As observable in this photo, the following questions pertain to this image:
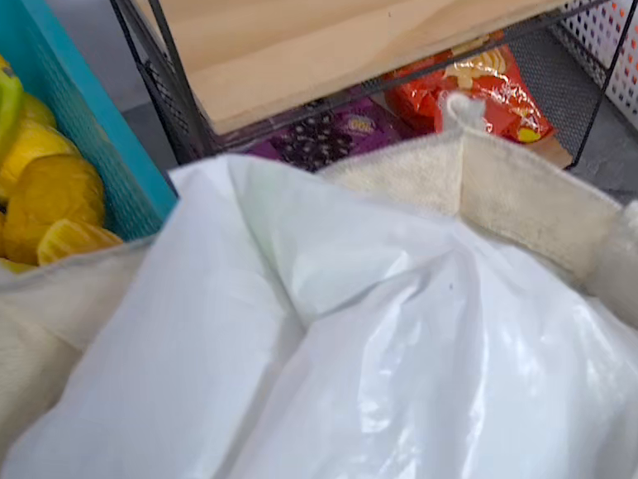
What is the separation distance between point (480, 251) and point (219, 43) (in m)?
0.250

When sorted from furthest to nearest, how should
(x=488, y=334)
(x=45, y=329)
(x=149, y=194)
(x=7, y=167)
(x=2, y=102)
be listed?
(x=7, y=167) > (x=2, y=102) > (x=149, y=194) > (x=45, y=329) > (x=488, y=334)

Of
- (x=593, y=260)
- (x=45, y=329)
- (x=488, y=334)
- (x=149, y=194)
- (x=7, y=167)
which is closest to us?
(x=488, y=334)

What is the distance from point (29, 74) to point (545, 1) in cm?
38.5

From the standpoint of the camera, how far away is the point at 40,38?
1.469 feet

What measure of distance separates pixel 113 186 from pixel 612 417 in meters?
0.388

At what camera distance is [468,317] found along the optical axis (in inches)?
3.96

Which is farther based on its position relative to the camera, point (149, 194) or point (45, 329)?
point (149, 194)

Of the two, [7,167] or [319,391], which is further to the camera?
[7,167]

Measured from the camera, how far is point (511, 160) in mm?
132

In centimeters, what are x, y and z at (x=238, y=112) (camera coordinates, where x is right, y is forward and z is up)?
(-3.4, 29.6, 5.4)

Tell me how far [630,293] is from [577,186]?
28 mm

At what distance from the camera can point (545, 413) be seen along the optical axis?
0.325 ft

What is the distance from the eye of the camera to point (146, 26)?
34.1 cm

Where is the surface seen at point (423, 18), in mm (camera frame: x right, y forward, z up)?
(62, 329, 114)

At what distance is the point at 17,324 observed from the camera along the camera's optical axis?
5.77 inches

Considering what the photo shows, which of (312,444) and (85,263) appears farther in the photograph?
(85,263)

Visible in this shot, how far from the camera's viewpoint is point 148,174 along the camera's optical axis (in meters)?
0.364

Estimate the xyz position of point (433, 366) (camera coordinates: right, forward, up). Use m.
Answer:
(0.022, 0.101, -0.022)

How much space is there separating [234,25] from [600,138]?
0.347 metres

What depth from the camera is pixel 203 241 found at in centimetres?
12.1

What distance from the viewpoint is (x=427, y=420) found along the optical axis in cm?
9.9

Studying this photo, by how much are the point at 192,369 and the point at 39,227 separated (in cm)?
33.8
